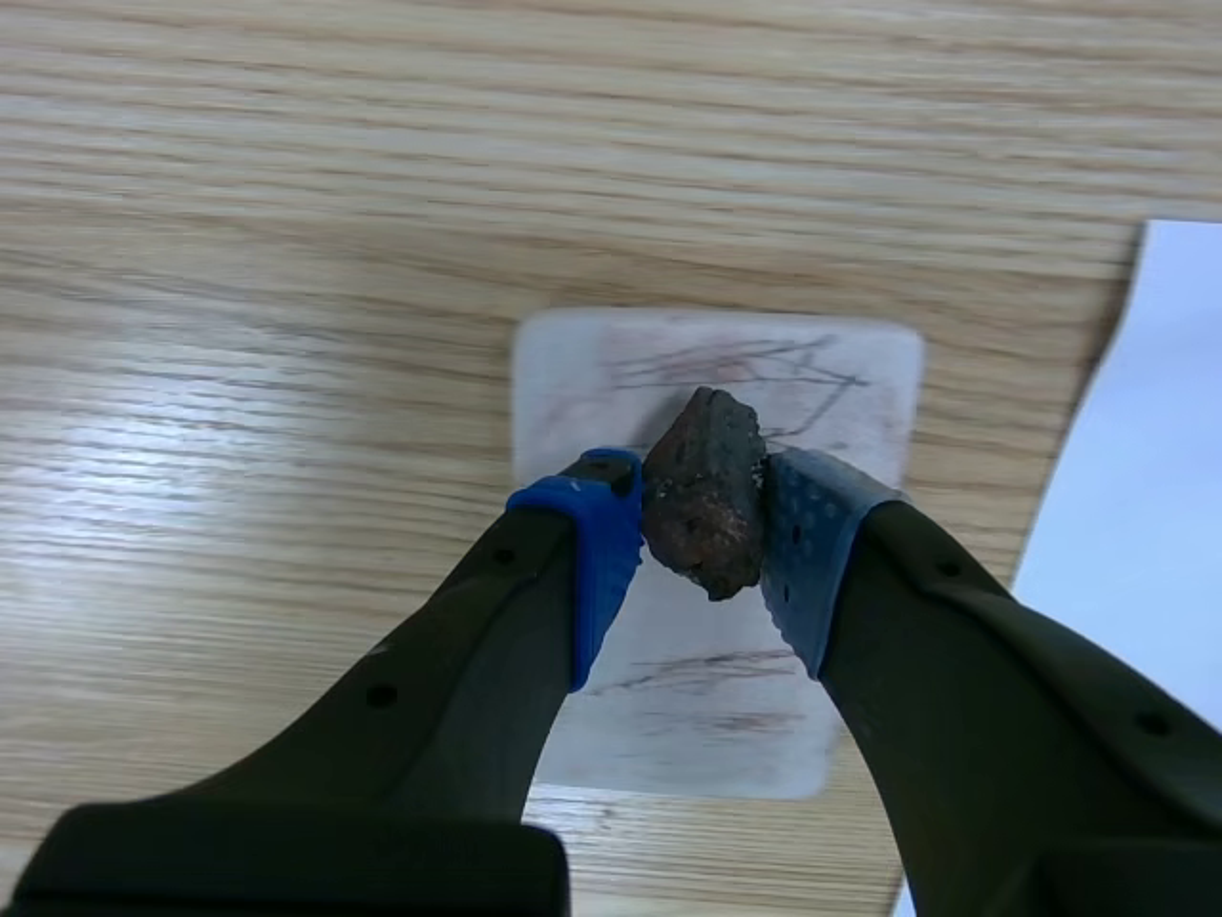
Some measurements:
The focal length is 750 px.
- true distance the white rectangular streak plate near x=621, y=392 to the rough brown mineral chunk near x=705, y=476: 2.0 cm
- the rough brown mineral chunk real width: 2.0 cm
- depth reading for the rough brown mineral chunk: 12.4 cm
